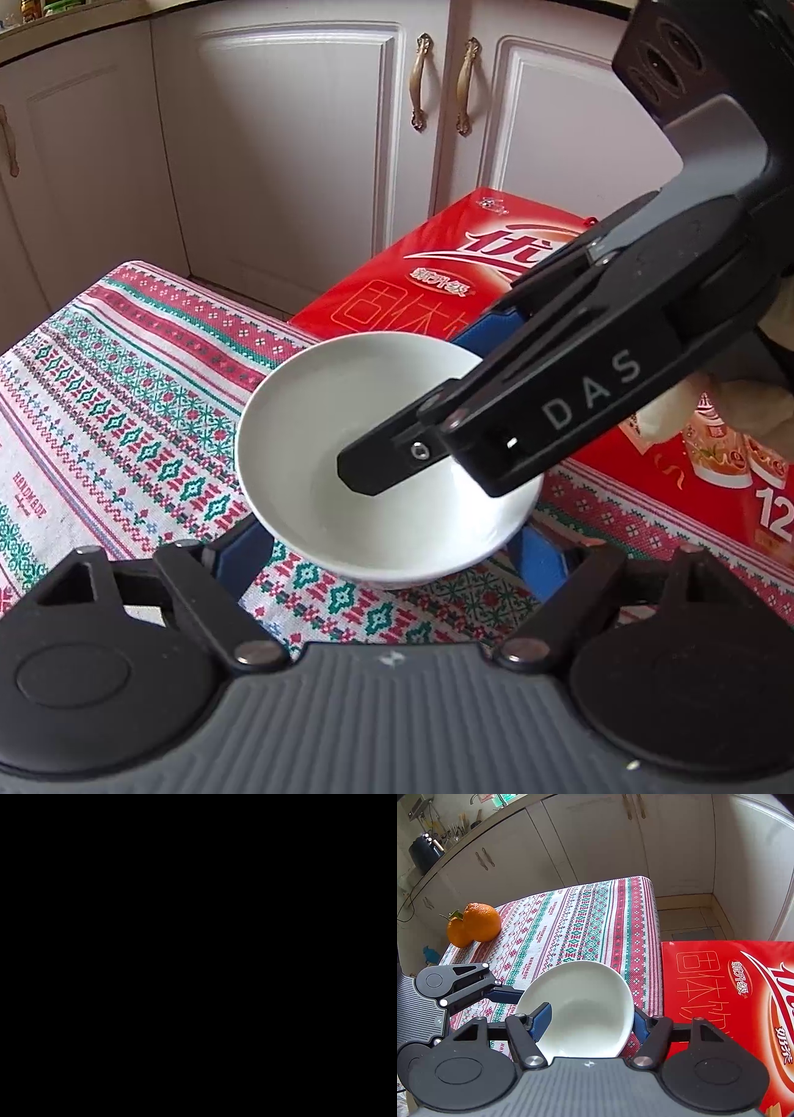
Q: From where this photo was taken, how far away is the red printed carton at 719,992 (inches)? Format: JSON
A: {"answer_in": 6.8}
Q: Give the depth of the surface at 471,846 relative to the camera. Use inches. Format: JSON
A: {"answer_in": 28.7}
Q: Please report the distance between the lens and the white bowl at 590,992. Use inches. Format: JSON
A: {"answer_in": 6.5}
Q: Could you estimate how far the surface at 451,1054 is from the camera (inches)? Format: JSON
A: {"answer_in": 1.9}
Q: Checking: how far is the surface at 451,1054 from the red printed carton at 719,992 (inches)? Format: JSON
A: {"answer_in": 9.3}
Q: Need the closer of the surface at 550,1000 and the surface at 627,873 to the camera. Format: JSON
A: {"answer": "surface at 550,1000"}
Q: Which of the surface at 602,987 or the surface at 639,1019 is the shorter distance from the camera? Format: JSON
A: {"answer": "surface at 639,1019"}
